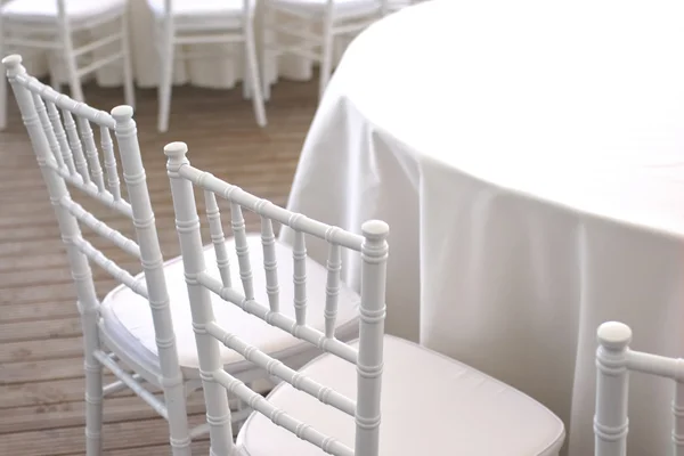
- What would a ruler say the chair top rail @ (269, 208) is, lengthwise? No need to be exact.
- Approximately 0.3 m.
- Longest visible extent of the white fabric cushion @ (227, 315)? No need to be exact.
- Approximately 0.5 m.
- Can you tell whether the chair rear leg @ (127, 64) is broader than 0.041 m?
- No.
